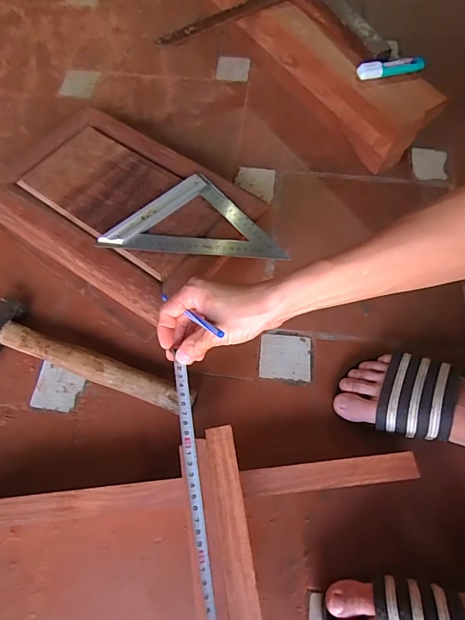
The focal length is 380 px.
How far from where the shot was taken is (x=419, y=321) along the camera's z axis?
0.543 meters

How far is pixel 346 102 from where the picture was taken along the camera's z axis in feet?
2.128

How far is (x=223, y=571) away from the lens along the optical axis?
34.0 cm

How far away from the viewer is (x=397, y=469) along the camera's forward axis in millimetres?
425

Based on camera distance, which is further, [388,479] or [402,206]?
[402,206]

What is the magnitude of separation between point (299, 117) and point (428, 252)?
49.0 centimetres

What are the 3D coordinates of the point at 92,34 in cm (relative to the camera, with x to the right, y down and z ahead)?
(-30.2, -59.2, 83.8)

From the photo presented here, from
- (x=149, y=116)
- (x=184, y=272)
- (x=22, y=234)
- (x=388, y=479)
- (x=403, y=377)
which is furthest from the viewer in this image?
(x=149, y=116)

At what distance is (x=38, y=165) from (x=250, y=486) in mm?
564

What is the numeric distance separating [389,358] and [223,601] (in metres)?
0.334

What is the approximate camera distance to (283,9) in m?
0.709

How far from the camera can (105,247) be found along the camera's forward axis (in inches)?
20.84

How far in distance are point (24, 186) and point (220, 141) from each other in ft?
1.146

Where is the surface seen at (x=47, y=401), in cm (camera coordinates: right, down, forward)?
(-25.1, 12.4, 51.4)

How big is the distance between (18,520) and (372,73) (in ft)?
2.590

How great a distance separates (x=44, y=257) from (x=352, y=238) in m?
0.485

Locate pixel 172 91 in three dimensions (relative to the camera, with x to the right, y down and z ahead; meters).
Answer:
(-0.116, -0.425, 0.756)

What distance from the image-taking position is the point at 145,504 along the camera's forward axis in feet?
1.364

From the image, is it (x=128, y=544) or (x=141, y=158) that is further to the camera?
(x=141, y=158)

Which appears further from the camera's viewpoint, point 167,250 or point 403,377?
point 167,250

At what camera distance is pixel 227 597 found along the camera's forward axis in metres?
0.331

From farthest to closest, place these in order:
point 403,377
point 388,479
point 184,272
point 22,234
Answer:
point 22,234 > point 184,272 > point 403,377 > point 388,479

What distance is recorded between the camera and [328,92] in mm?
666
